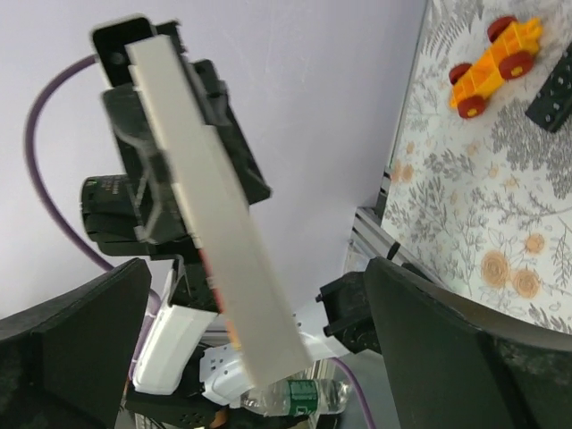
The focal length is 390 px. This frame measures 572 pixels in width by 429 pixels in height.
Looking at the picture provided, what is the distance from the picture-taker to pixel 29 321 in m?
0.08

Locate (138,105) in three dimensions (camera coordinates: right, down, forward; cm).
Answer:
(-8.7, -6.4, 22.2)

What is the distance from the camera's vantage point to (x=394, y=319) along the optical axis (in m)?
0.12

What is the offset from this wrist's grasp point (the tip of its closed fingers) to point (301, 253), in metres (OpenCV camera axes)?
(0.041, 0.059, 0.639)

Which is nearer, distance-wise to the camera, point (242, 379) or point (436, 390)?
point (436, 390)

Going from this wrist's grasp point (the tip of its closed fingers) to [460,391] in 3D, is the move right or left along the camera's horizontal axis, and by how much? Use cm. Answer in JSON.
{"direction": "right", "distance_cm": 4.7}

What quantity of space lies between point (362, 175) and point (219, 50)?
1.127 ft

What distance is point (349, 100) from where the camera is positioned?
696 millimetres

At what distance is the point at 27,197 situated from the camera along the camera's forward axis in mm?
634

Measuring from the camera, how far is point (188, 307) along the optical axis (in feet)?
1.21

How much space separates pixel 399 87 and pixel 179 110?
2.068ft

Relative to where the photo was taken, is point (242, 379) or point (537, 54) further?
point (242, 379)

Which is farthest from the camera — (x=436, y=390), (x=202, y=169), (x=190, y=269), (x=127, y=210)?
(x=190, y=269)

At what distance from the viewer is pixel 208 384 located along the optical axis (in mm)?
481

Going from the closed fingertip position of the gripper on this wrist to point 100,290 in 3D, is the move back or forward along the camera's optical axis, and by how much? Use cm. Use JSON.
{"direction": "back", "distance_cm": 4.5}

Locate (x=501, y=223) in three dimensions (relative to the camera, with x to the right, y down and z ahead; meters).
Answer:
(0.224, 0.010, 0.417)

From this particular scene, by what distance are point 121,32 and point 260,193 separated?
14.6cm

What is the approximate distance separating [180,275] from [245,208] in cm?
22.6

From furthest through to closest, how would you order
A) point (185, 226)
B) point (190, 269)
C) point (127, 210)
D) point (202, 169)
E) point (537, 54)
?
point (537, 54) → point (190, 269) → point (127, 210) → point (185, 226) → point (202, 169)

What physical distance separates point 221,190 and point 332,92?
586 mm

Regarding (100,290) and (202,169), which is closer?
(100,290)

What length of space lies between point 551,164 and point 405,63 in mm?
394

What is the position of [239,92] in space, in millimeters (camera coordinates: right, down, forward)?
(-80, -206, 651)

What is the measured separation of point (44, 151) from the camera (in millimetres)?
613

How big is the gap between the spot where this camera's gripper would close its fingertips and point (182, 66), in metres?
0.09

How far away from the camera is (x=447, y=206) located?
0.51 metres

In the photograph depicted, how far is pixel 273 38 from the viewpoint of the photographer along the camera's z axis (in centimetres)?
63.2
